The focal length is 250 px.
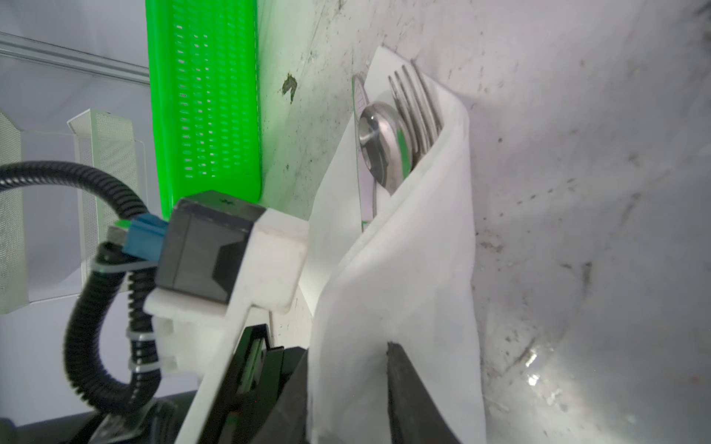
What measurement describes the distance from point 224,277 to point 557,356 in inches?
4.82

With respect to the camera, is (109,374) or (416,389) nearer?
(416,389)

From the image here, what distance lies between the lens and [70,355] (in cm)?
9.7

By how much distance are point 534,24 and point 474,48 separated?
2.2 cm

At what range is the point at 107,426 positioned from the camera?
10.7 centimetres

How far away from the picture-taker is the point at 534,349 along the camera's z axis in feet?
0.319

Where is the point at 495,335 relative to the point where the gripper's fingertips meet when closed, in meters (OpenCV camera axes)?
(0.064, -0.001, 0.014)

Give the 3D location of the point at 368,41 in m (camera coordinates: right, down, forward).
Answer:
(0.011, -0.104, 0.159)

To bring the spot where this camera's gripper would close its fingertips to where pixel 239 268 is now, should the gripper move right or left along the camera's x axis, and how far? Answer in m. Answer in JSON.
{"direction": "left", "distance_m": 0.036}

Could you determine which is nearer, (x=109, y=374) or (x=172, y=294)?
(x=172, y=294)

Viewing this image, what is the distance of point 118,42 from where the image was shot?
545 mm

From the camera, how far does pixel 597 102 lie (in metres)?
0.081

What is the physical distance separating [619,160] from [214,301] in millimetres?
138

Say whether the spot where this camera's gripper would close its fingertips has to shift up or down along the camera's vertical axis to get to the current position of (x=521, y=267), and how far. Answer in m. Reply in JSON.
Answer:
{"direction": "up", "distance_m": 0.031}

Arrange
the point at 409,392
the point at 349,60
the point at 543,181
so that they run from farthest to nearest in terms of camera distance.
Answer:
the point at 349,60 > the point at 543,181 > the point at 409,392

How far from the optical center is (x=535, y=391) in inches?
3.86

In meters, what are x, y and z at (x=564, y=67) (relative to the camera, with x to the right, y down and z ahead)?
(0.074, -0.048, 0.086)

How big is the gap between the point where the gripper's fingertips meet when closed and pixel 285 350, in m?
0.056

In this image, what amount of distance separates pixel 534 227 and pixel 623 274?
0.027m

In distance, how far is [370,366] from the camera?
88 millimetres

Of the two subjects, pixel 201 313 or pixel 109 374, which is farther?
pixel 109 374

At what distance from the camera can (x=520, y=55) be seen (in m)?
0.096

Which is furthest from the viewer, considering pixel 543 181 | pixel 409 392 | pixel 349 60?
pixel 349 60

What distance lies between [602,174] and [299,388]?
0.113m

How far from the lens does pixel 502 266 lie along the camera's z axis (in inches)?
4.12

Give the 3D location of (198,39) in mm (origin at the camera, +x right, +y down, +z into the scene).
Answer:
(-150, -161, 244)

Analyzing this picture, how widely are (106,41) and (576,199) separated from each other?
32.72 inches
